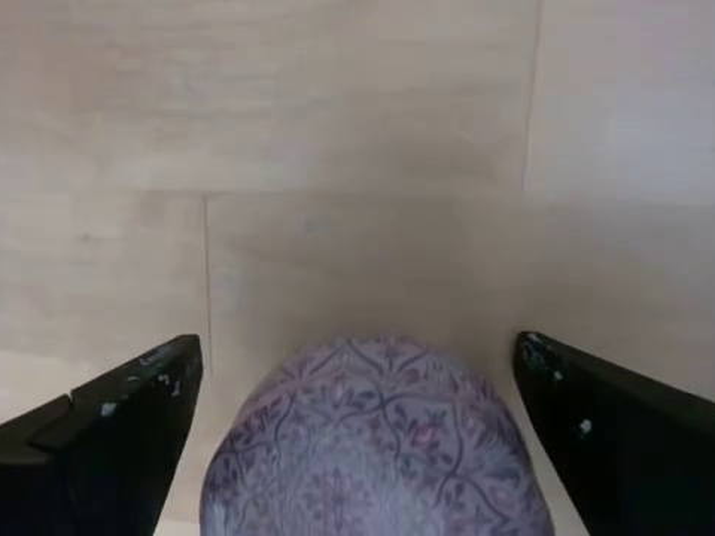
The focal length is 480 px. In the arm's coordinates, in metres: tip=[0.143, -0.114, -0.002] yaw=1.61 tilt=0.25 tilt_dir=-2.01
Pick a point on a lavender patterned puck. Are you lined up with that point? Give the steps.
Lavender patterned puck: pixel (374, 438)
Spot straight below the gripper: (355, 352)
Error right in the picture ~ 0.008 m
Error up in the picture ~ 0.002 m
Picture right, in the arm's axes = (cos(yaw), sin(yaw)) = (cos(1.61), sin(1.61)) = (-0.039, 0.999)
Picture up, in the arm's axes = (-sin(yaw), cos(yaw)) = (-0.999, -0.039)
Move = error right * picture right + error up * picture up = 0.008 * (-0.039, 0.999) + 0.002 * (-0.999, -0.039) = (-0.002, 0.008) m
Goal = tip + move = (0.143, -0.114) + (-0.002, 0.008) = (0.141, -0.106) m
Distance to move = sqrt((-0.002)**2 + 0.008**2) = 0.008 m
Lined up (within 0.02 m)? 0.008 < 0.02, so yes
